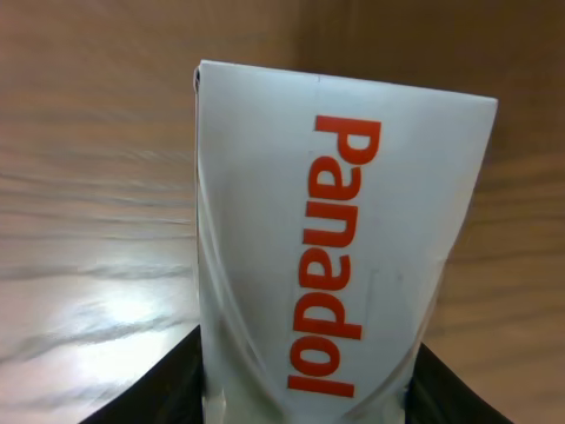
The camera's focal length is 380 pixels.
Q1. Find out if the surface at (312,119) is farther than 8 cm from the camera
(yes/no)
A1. No

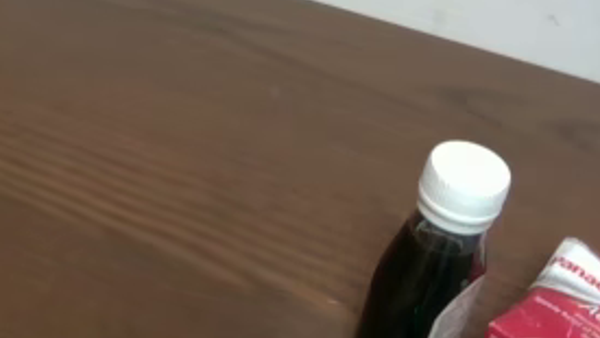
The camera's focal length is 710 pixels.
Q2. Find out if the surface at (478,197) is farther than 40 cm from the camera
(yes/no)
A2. No

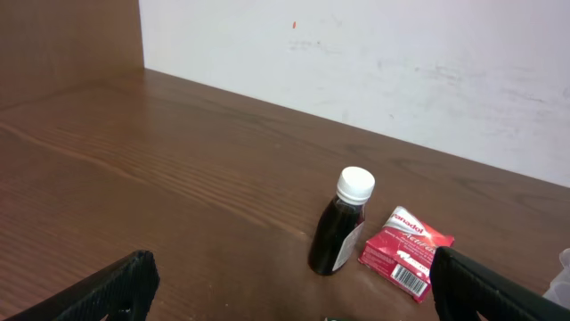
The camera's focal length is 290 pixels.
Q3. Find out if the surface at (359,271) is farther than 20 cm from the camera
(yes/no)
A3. Yes

